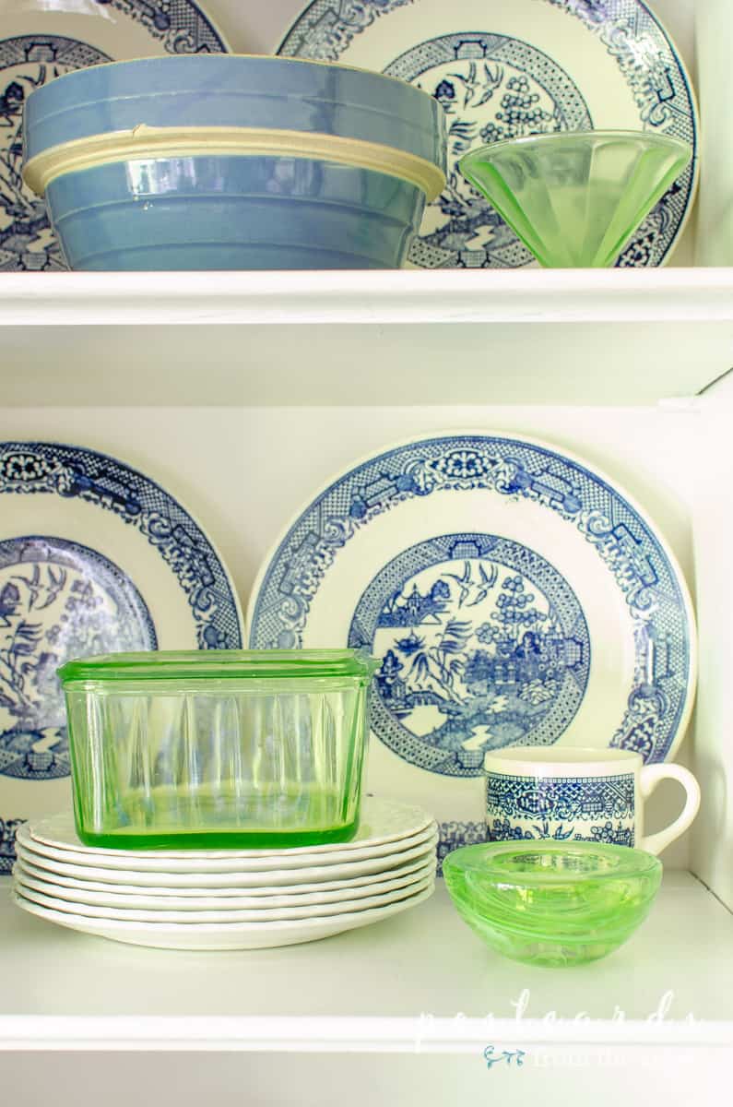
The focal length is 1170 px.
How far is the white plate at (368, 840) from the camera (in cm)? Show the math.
Edges: (17, 840), (435, 819)
Actual size ~ 28.4 cm
Apparent size = sqrt((435 - 17)**2 + (840 - 819)**2) = 419 px
Depth = focal length * actual size / apparent size = 1170 * 28.4 / 419 = 79.3 cm
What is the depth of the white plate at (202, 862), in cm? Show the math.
Edges: (15, 847), (436, 849)
Actual size ~ 26.8 cm
Apparent size = sqrt((436 - 15)**2 + (849 - 847)**2) = 421 px
Depth = focal length * actual size / apparent size = 1170 * 26.8 / 421 = 74.5 cm
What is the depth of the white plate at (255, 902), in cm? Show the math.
Edges: (15, 894), (425, 897)
Actual size ~ 26.0 cm
Apparent size = sqrt((425 - 15)**2 + (897 - 894)**2) = 410 px
Depth = focal length * actual size / apparent size = 1170 * 26.0 / 410 = 74.2 cm
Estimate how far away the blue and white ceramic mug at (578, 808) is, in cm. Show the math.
Edges: (485, 788), (699, 808)
Actual size ~ 15.2 cm
Apparent size = sqrt((699 - 485)**2 + (808 - 788)**2) = 215 px
Depth = focal length * actual size / apparent size = 1170 * 15.2 / 215 = 82.7 cm
